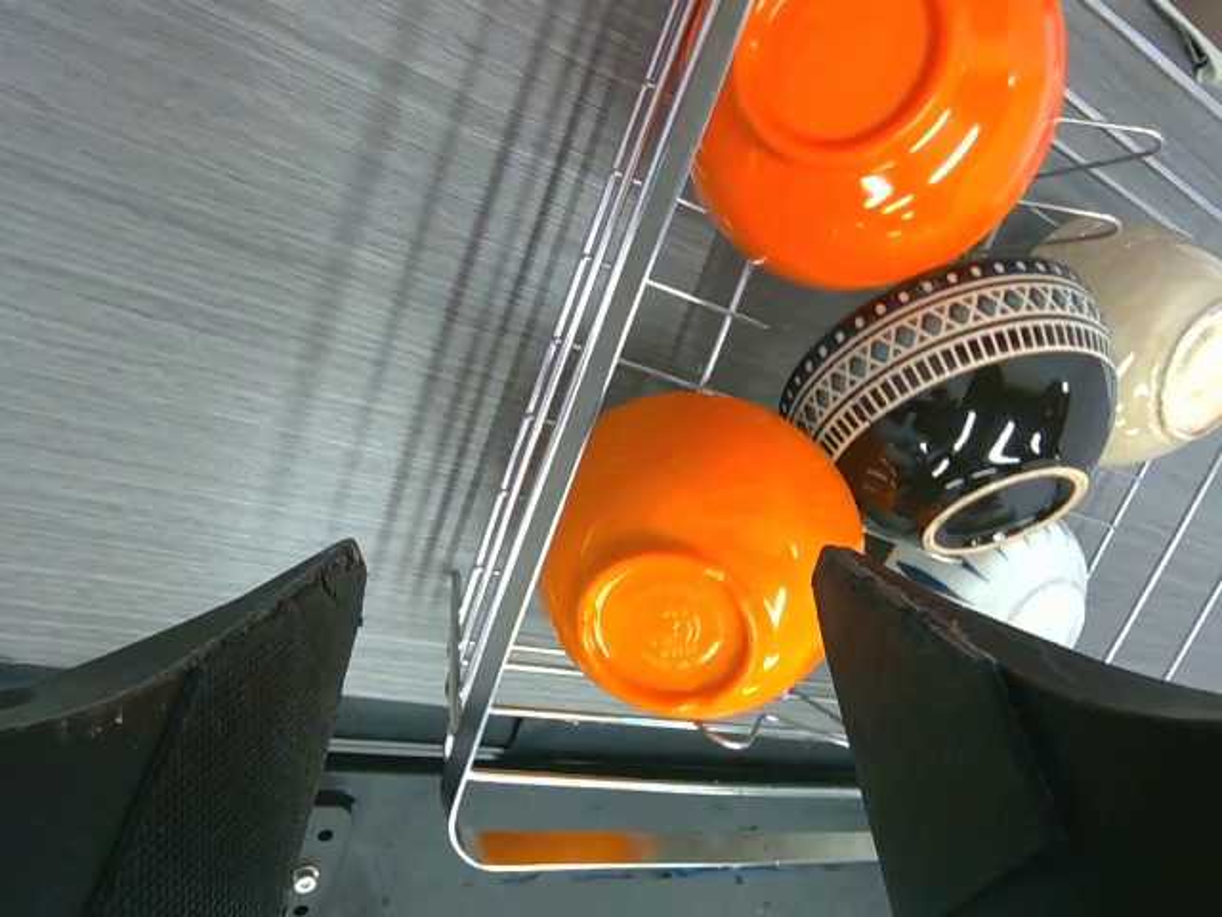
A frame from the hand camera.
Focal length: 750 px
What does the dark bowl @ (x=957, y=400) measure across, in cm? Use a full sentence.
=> A gripper closing on the dark bowl @ (x=957, y=400) needs an opening of about 9.0 centimeters.
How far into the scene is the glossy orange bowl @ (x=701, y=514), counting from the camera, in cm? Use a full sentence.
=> The camera is separated from the glossy orange bowl @ (x=701, y=514) by 21.6 centimeters.
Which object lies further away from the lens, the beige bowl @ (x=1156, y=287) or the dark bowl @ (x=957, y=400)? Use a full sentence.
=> Of the beige bowl @ (x=1156, y=287) and the dark bowl @ (x=957, y=400), the one sitting further away is the beige bowl.
